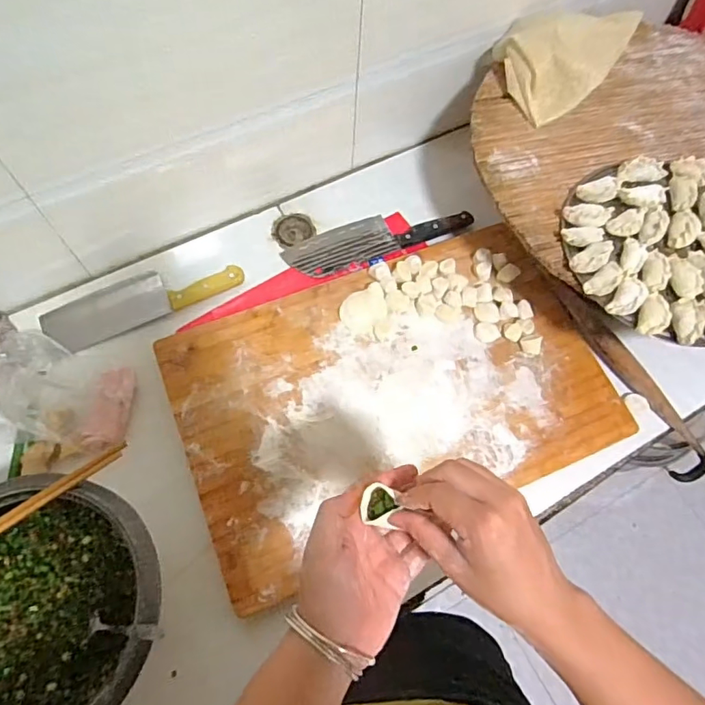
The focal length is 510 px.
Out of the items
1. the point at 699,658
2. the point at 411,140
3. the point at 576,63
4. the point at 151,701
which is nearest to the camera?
the point at 151,701

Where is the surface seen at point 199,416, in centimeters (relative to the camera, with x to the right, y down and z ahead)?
(-19.9, 8.3, 66.8)

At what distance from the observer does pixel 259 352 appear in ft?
2.323

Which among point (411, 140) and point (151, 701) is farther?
point (411, 140)

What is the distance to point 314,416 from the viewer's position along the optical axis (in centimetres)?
67.9

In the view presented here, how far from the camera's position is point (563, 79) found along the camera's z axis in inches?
27.18

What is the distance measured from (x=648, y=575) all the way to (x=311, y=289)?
3.853ft

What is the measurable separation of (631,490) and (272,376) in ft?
3.778

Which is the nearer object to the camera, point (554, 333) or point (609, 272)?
point (609, 272)

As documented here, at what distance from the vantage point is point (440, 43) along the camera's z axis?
2.628 ft

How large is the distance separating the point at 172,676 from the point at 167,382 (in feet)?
1.142

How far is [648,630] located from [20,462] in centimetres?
139.1

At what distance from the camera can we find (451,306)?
0.746m

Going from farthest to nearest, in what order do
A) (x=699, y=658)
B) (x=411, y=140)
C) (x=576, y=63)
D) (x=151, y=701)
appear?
(x=699, y=658), (x=411, y=140), (x=576, y=63), (x=151, y=701)

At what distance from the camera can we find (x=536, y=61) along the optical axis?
69.5 centimetres

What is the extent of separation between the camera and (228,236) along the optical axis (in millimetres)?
812

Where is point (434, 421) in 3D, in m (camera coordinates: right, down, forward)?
(0.110, 0.093, 0.687)

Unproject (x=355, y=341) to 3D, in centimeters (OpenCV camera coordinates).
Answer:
(0.4, -1.5, 72.1)

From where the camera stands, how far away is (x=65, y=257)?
2.344ft

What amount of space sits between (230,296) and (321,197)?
23.5cm

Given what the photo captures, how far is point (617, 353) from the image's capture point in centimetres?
74.0

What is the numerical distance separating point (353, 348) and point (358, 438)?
129mm

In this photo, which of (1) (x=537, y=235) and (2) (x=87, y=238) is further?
(2) (x=87, y=238)
